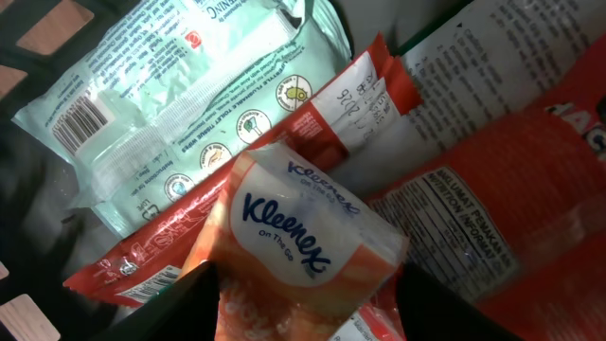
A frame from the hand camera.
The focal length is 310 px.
[INFO] the packet near [306, 251] distance from viewpoint: 8.2 cm
[INFO] required jaw opening for the barcode near [82, 119]: 1.3 cm
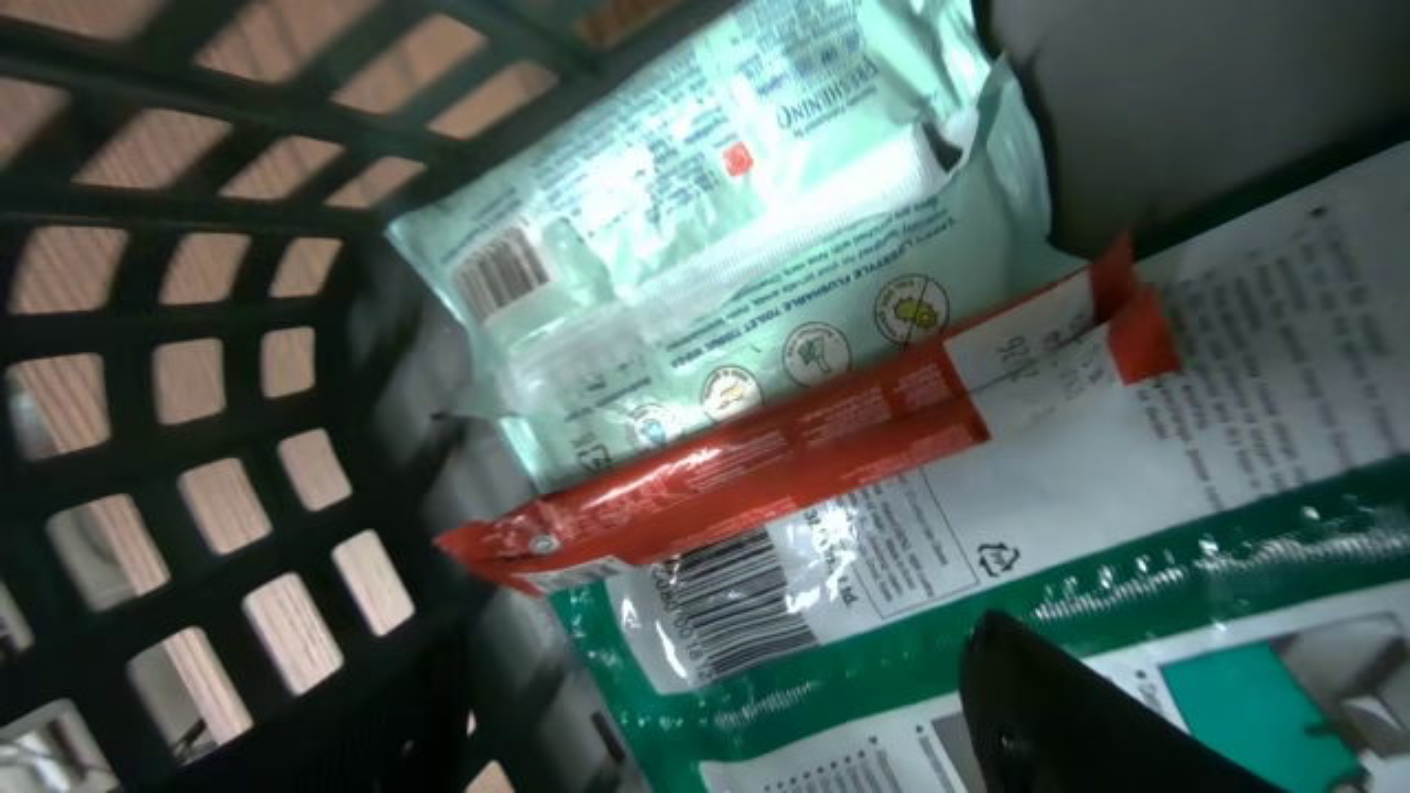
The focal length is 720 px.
[INFO] the barcode near [501, 274] distance from viewpoint: 15.0 cm
